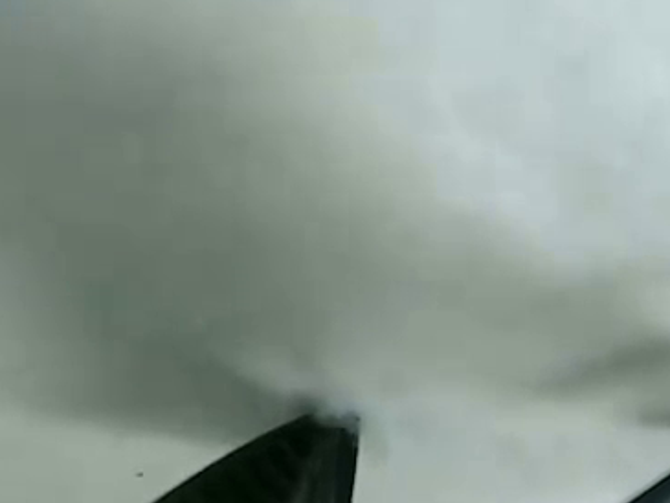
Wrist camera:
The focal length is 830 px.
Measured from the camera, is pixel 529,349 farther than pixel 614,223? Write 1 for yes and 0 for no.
1

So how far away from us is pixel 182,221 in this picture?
13.6 centimeters

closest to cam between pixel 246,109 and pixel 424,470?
pixel 246,109

